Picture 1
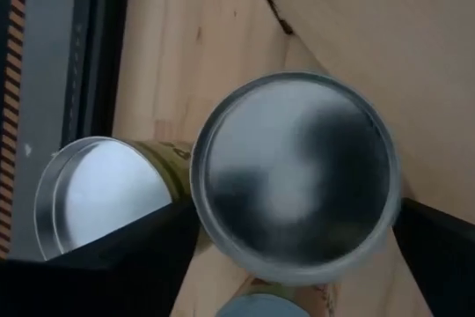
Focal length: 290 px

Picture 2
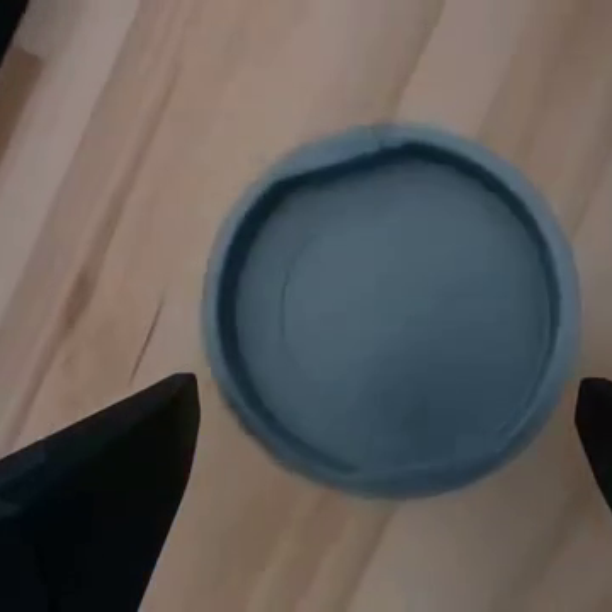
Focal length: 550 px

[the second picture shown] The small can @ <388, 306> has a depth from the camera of ten centimetres.
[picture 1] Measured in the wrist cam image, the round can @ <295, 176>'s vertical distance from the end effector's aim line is two centimetres up.
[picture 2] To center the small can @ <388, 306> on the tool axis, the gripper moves zero centimetres left and two centimetres up.
